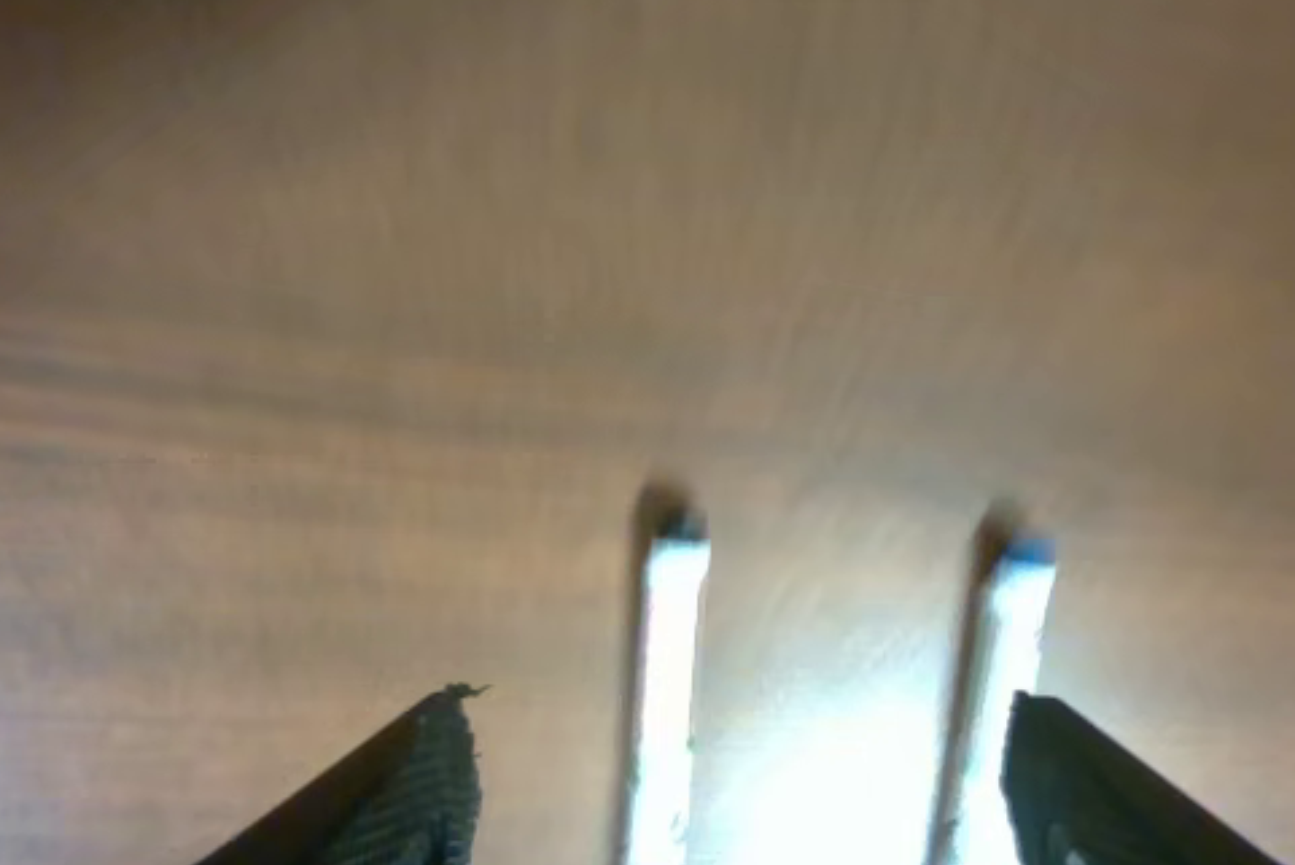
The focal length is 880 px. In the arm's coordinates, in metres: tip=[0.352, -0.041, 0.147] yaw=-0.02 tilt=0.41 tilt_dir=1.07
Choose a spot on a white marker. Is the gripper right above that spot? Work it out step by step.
White marker: pixel (679, 556)
Going straight down, the gripper lands at: (639, 508)
Offset right in the picture: about 0.010 m
Offset up in the picture: about -0.012 m
Picture right, in the arm's axes = (cos(yaw), sin(yaw)) = (cos(-0.02), sin(-0.02)) = (1.000, -0.020)
Picture up, in the arm's axes = (-sin(yaw), cos(yaw)) = (0.020, 1.000)
Move = offset right * picture right + offset up * picture up = 0.010 * (1.000, -0.020) + (-0.012) * (0.020, 1.000) = (0.010, -0.012) m
Target = tip + move = (0.352, -0.041) + (0.010, -0.012) = (0.362, -0.053) m
Distance to move = sqrt(0.010^2 + (-0.012)^2) = 0.016 m
Lined up (within 0.02 m)? 0.016 < 0.02, so yes
